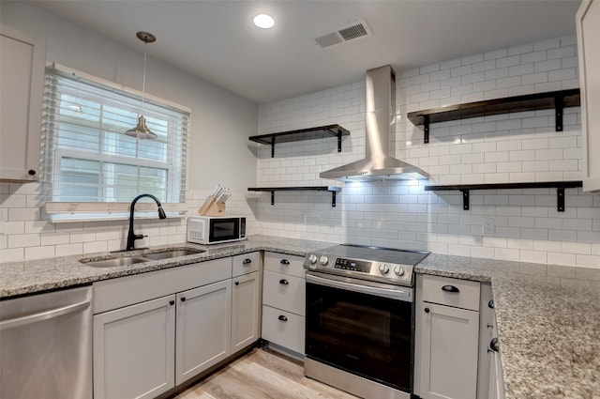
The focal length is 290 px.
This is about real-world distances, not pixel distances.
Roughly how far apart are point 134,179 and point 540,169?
3162 mm

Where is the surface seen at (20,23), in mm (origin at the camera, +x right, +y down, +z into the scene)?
(-1743, -1098, 1827)

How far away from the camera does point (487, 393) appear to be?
5.69 ft

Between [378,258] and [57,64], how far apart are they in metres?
2.58

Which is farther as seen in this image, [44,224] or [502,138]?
[502,138]

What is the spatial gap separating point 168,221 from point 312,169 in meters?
1.54

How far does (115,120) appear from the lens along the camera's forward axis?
7.59ft

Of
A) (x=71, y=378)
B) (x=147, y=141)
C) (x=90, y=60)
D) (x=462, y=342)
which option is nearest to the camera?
(x=71, y=378)

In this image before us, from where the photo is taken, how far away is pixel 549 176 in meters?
2.12

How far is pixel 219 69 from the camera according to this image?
274 cm

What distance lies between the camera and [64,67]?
1.98 metres

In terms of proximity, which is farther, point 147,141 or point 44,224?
point 147,141

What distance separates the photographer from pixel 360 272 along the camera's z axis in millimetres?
2068

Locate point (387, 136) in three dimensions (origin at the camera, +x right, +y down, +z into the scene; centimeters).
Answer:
(77, -56, 259)

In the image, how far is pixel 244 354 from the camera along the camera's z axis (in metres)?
2.60

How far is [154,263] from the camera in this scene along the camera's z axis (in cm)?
190

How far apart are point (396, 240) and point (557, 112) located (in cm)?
151

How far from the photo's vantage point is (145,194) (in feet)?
7.72

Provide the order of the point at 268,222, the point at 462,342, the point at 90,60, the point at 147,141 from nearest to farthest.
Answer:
the point at 462,342, the point at 90,60, the point at 147,141, the point at 268,222

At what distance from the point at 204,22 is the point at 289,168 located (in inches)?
67.5

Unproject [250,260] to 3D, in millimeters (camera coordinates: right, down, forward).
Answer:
(-429, 531, 2557)

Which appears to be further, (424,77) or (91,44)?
(424,77)

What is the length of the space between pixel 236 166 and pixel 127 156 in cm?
119
